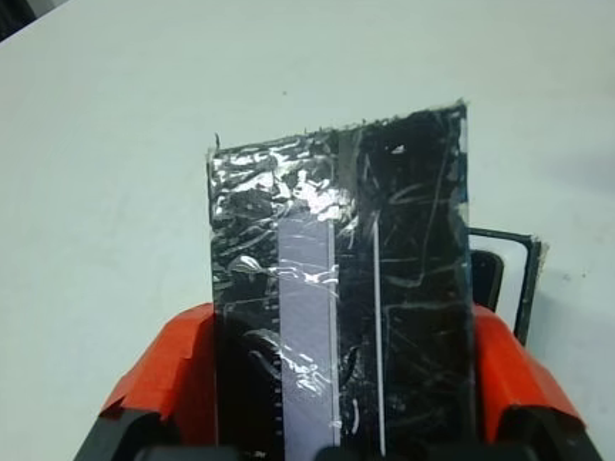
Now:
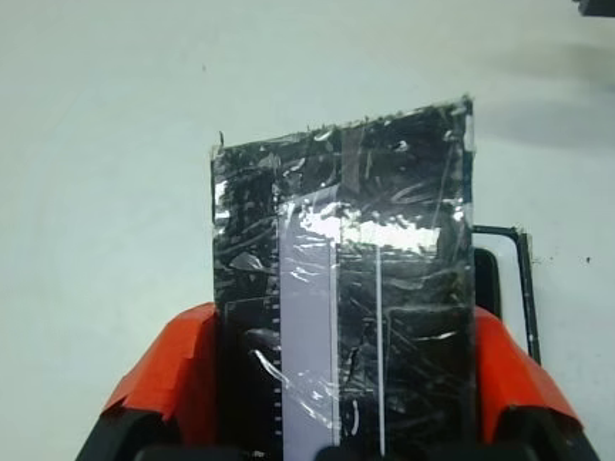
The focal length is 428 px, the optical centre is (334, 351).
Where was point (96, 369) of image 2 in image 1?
[16, 324]
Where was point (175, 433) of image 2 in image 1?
on the gripper
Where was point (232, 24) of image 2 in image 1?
out of view
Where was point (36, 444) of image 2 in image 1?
out of view
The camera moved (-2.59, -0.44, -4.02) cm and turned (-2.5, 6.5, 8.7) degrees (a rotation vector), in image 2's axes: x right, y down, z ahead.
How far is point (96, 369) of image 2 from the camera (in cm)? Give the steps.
Same point in image 1: (16, 324)
Lens distortion: small
Without the rotation = (16, 324) rotated by (2.5, -6.5, -8.7) degrees = (-69, 359)
Disparity in x = -69 - 96 = -165 px
Pixels from centre = -69 - 334 = -403 px
Depth = (focal length × move right - pixels from centre × move ahead) / disparity = (428 × (-2.59) - (-403) × (-4.02)) / (-165) = (-1108.52 - 1620.06) / (-165) = -2728.58 / (-165) = 16.5 cm
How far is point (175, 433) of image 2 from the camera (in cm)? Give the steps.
Same point in image 1: it moves with the camera, so can't triangulate
Depth ≈ 8.5 cm
